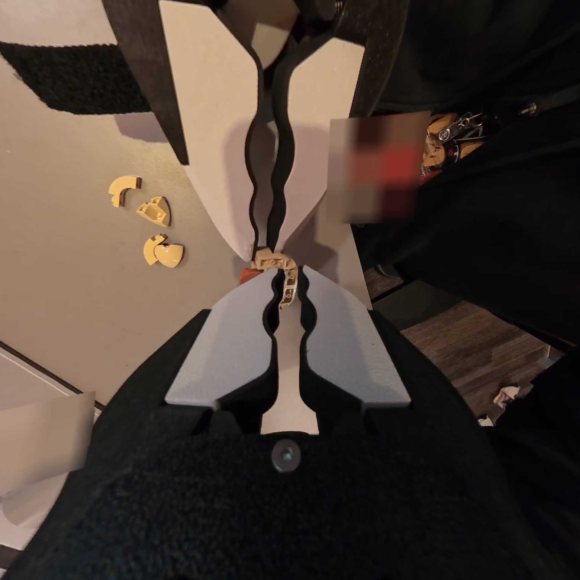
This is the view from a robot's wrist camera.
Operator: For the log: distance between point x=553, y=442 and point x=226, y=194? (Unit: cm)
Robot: About 30.4 centimetres apart.
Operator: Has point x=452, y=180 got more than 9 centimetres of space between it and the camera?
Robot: yes
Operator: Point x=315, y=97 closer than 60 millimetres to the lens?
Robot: no
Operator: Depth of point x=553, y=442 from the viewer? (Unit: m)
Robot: Point x=553, y=442 sits about 0.196 metres away.
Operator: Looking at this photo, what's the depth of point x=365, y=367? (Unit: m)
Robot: 0.072 metres or so.
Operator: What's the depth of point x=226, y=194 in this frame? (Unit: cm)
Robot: 9.9 centimetres, roughly.
